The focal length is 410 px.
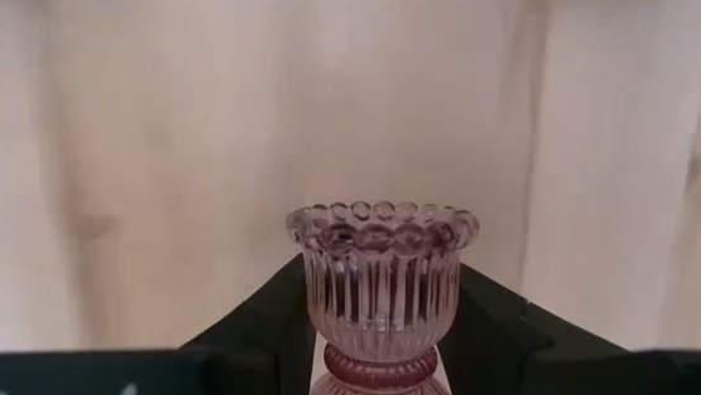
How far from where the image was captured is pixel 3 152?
4.38 inches

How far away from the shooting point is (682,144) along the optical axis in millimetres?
123

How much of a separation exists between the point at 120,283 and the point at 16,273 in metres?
0.030

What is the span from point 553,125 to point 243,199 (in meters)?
0.093

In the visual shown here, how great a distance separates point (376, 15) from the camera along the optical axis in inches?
4.35

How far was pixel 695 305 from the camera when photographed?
0.136 meters

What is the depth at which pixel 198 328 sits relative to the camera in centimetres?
12.2

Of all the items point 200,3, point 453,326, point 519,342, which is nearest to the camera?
point 519,342

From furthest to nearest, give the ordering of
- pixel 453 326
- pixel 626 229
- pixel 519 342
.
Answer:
1. pixel 626 229
2. pixel 453 326
3. pixel 519 342

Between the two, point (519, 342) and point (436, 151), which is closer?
point (519, 342)

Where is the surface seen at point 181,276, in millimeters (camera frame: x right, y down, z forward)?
(-50, 23, 118)

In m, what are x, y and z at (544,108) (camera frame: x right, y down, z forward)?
(0.056, -0.026, 0.119)

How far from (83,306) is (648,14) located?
181 millimetres

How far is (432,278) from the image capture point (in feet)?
0.253

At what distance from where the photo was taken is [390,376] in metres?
0.079

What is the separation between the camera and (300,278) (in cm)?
8.7

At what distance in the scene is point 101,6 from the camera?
105 millimetres

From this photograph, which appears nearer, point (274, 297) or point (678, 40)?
point (274, 297)

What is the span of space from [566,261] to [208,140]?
0.378 ft

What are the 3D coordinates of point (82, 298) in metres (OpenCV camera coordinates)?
(-0.079, 0.030, 0.116)

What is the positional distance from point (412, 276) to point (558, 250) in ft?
0.245

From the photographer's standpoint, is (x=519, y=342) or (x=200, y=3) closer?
(x=519, y=342)

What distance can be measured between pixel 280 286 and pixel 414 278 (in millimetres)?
27
